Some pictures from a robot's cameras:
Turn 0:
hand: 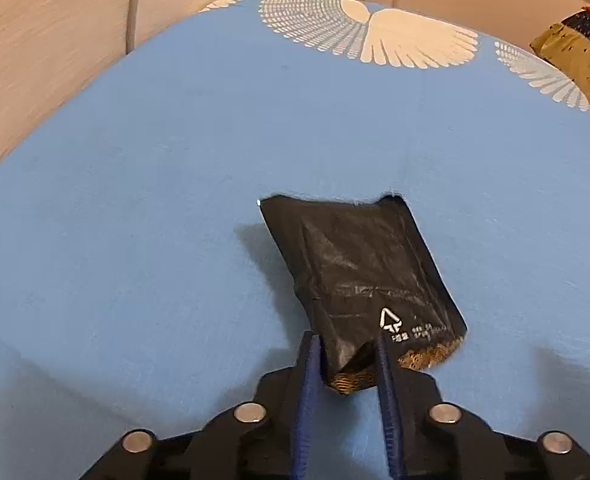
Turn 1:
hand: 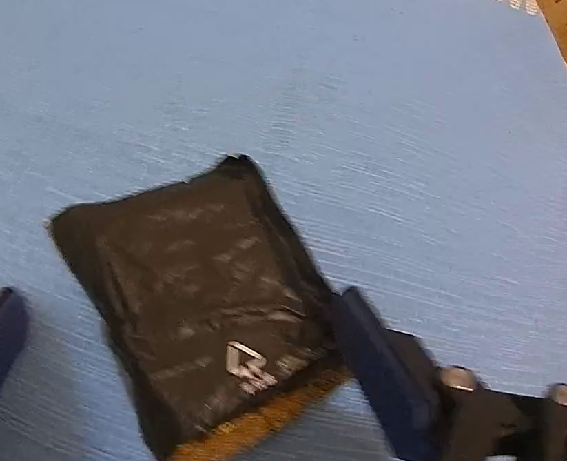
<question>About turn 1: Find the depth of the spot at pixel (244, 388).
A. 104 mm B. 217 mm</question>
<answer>A</answer>
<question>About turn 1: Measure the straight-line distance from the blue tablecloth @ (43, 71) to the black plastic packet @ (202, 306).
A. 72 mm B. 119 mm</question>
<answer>B</answer>
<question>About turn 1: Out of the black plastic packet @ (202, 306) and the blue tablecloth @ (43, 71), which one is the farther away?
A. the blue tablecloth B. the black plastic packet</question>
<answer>A</answer>
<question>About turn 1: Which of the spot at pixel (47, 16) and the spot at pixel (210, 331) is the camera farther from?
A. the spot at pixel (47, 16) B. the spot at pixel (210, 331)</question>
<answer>A</answer>
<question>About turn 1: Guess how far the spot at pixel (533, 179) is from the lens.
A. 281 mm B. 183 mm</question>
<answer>B</answer>
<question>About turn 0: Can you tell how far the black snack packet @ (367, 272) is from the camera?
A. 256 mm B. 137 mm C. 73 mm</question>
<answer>B</answer>
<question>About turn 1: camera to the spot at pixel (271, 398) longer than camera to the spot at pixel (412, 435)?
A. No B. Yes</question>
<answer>B</answer>
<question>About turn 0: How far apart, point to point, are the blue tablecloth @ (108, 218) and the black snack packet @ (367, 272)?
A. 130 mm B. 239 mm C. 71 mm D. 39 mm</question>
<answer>A</answer>
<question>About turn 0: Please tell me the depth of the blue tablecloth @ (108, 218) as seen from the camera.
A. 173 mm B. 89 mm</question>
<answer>A</answer>
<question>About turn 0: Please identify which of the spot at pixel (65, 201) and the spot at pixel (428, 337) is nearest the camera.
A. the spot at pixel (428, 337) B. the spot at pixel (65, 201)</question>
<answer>A</answer>
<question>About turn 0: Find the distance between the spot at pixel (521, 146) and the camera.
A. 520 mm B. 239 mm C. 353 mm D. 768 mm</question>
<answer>B</answer>
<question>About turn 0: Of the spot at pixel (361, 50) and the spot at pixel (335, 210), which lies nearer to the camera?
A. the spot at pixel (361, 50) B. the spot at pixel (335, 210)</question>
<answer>B</answer>
